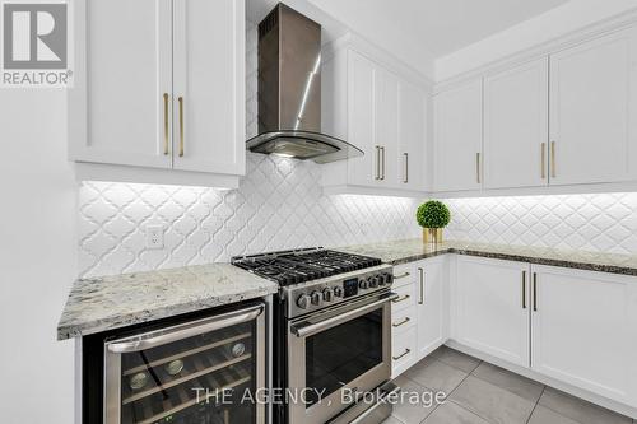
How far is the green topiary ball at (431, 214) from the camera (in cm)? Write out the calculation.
Endpoints: (415, 214), (450, 214)
True size ≈ 33.5 cm
Apparent size = 450 − 415 = 35 px
Focal length ≈ 280 px
Distance = focal length × true size ÷ apparent size = 280 × 33.5 ÷ 35 = 268.0 cm
